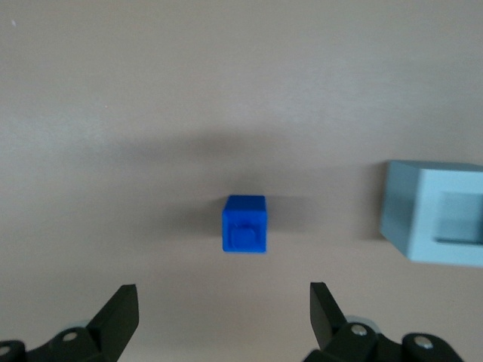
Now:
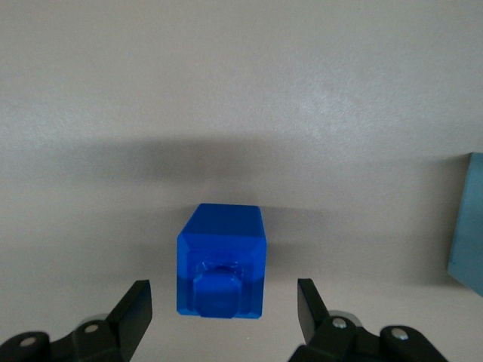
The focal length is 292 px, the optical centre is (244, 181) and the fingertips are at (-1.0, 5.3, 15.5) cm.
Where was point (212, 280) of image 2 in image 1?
[240, 231]
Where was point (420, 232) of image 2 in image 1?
[360, 208]
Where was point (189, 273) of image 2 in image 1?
[229, 228]
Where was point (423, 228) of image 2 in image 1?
[362, 205]
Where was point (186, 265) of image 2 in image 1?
[227, 225]
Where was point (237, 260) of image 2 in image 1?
[253, 223]
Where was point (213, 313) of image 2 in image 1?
[242, 247]
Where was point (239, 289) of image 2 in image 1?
[254, 236]
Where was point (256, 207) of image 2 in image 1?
[263, 196]
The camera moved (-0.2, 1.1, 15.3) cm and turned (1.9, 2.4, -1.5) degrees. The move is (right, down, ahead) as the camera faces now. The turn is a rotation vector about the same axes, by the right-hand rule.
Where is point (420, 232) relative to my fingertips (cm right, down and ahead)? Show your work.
In image 1: (360, 208)
Lens distortion: small
With the camera's turn undone = (360, 208) rotated by (-1.9, -2.4, 1.5) degrees = (346, 220)
Disparity in x = 346 - 420 = -74 px
Pixels from centre = 346 - 244 = 102 px
Depth = (focal length × move right - pixels from centre × move ahead) / disparity = (292 × (-0.2) - 102 × 15.3) / (-74) = (-58.4 - 1560.6) / (-74) = -1619 / (-74) = 21.9 cm
Right of the camera = (x - centre x) × depth / focal length = (420 - 244) × 21.9 / 292 = 13.2 cm
Down from the camera = (y - centre y) × depth / focal length = (232 - 181) × 21.9 / 292 = 3.8 cm
Offset = (right, down, depth) - fingertips = (13.2, 3.8, 21.9) - (-1.0, 5.3, 15.5) = (14.2, -1.5, 6.4) cm
Would closing now pinch that exact spot? no
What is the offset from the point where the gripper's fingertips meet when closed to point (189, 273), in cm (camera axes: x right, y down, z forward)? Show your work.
In image 1: (229, 228)
Lens distortion: small
With the camera's turn undone = (229, 228) rotated by (-1.9, -2.4, 1.5) degrees = (215, 238)
Disparity in y = 238 - 273 = -35 px
Pixels from centre = 238 - 181 = 57 px
Depth = (focal length × move down - pixels from centre × move ahead) / disparity = (292 × 1.1 - 57 × 15.3) / (-35) = (321.2 - 872.1) / (-35) = -550.9 / (-35) = 15.7 cm
Right of the camera = (x - centre x) × depth / focal length = (189 - 244) × 15.7 / 292 = -3.0 cm
Down from the camera = (y - centre y) × depth / focal length = (273 - 181) × 15.7 / 292 = 4.9 cm
Offset = (right, down, depth) - fingertips = (-3.0, 4.9, 15.7) - (-1.0, 5.3, 15.5) = (-2.0, -0.4, 0.2) cm
Would closing now pinch that exact spot? yes
